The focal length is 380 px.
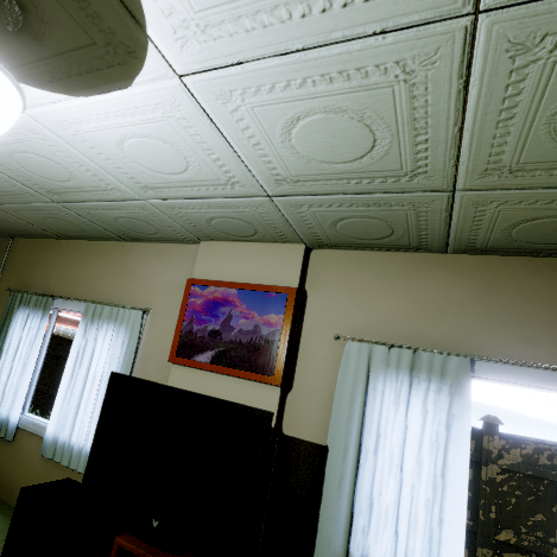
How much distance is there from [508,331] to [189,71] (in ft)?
7.84

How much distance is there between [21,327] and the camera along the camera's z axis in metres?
4.01

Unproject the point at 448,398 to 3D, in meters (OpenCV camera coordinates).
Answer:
(1.05, 0.76, 2.52)

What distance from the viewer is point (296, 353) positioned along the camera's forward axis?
2.97 metres

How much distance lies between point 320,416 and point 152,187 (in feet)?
6.54

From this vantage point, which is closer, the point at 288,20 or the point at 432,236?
the point at 288,20

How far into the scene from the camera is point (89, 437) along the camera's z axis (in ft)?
10.9

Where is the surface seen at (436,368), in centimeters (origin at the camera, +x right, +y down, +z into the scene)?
(101, 59, 258)

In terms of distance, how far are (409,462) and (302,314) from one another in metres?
1.22

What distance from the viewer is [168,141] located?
193 centimetres

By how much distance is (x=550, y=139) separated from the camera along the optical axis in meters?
1.56

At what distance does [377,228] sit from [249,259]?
110 cm

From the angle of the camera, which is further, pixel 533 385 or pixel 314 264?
pixel 314 264

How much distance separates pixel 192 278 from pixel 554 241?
2.52 meters

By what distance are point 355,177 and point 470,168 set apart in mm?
505

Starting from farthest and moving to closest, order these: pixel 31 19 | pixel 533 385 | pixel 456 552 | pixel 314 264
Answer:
pixel 314 264, pixel 533 385, pixel 456 552, pixel 31 19

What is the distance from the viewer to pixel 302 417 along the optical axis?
2.81 meters

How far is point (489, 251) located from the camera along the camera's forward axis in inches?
105

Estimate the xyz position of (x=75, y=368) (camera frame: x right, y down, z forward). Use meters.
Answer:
(-2.05, 0.91, 3.61)

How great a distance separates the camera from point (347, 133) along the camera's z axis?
5.50 feet

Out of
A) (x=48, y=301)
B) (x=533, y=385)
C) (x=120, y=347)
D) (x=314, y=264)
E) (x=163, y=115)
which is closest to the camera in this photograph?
(x=163, y=115)

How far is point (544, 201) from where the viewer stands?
1980 millimetres

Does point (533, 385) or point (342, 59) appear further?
point (533, 385)
